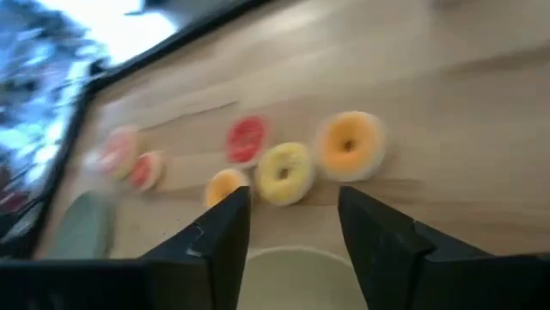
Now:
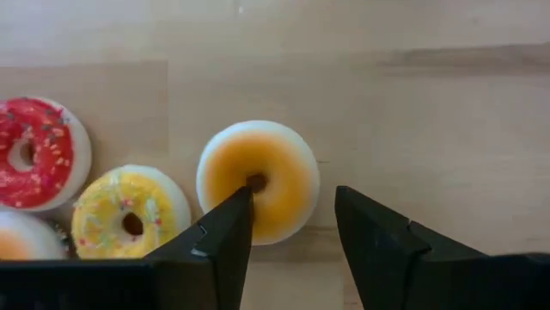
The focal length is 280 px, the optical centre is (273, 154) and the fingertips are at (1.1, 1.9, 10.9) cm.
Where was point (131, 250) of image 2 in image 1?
[282, 183]
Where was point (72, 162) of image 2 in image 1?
[264, 141]
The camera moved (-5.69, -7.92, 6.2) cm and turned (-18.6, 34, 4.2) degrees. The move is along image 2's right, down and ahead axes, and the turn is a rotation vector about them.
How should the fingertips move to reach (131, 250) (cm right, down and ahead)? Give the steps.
Same point in image 1: (282, 183)
Lens distortion: small
Without the rotation = (282, 183) rotated by (18.6, -34, -4.2) degrees = (92, 91)
Shift in y = 91 - 250 = -159 px
Pixels from centre = 91 - 154 = -63 px
Depth = (focal length * move down - pixels from centre * move ahead) / shift = (280 * (-7.92) - (-63) * 6.2) / (-159) = (-2217.6 - (-390.6)) / (-159) = -1827 / (-159) = 11.5 cm
Right of the camera = (x - centre x) * depth / focal length = (131 - 273) * 11.5 / 280 = -5.8 cm
Down from the camera = (y - centre y) * depth / focal length = (250 - 154) * 11.5 / 280 = 3.9 cm
Offset = (right, down, depth) - fingertips = (-5.8, 3.9, 11.5) - (1.1, 1.9, 10.9) = (-6.9, 2.0, 0.6) cm
Between the fingers? no
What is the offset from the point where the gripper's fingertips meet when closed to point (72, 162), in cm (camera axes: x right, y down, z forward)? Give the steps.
Same point in image 1: (264, 141)
Lens distortion: small
Without the rotation = (264, 141) rotated by (18.6, -34, -4.2) degrees = (54, 35)
Shift in y = 35 - 162 = -127 px
Pixels from centre = 35 - 154 = -119 px
Depth = (focal length * move down - pixels from centre * move ahead) / shift = (280 * (-7.92) - (-119) * 6.2) / (-127) = (-2217.6 - (-737.8)) / (-127) = -1479.8 / (-127) = 11.7 cm
Right of the camera = (x - centre x) * depth / focal length = (72 - 273) * 11.7 / 280 = -8.4 cm
Down from the camera = (y - centre y) * depth / focal length = (162 - 154) * 11.7 / 280 = 0.3 cm
Offset = (right, down, depth) - fingertips = (-8.4, 0.3, 11.7) - (1.1, 1.9, 10.9) = (-9.5, -1.6, 0.8) cm
Between the fingers? no
